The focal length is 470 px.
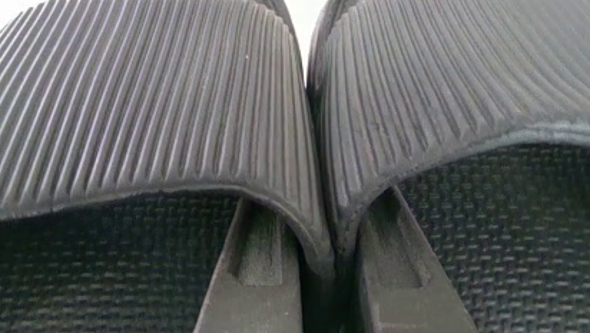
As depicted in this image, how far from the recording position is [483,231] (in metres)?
0.118

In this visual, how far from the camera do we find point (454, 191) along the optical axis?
12.0 centimetres

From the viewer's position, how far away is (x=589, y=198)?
0.125 m

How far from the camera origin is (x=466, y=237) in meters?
0.116

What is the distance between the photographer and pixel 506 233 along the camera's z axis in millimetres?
122

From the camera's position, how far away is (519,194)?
127mm

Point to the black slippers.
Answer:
(155, 96)
